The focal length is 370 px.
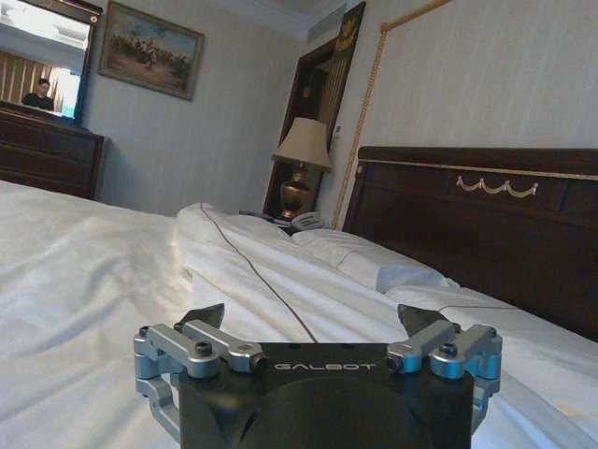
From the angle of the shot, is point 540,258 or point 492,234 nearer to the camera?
point 540,258

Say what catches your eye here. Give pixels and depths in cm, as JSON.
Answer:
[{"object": "pillows", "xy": [374, 267], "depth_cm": 131.1}, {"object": "dark headboard", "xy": [486, 234], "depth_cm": 132.4}]

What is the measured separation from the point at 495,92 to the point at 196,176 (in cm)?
270.7

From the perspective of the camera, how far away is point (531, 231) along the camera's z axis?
3.851 ft

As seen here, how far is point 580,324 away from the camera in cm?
101.1

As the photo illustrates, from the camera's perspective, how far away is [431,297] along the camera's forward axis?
97.1cm

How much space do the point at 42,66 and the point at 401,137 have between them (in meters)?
2.86

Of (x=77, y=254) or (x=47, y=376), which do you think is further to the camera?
(x=77, y=254)

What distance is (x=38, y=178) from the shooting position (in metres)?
2.66

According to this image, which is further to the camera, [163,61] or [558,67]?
[163,61]

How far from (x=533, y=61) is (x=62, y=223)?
5.451ft

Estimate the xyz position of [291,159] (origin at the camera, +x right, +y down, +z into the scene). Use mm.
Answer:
(-21, -449, 2410)

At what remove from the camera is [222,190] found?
363.3 centimetres

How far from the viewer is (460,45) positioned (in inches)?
65.29

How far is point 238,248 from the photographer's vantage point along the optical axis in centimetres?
95.5

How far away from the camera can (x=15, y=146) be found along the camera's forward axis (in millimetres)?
2568

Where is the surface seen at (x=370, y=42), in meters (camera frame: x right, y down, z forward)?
(0.504, -1.226, 2.404)

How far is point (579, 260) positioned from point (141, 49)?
3.40 metres
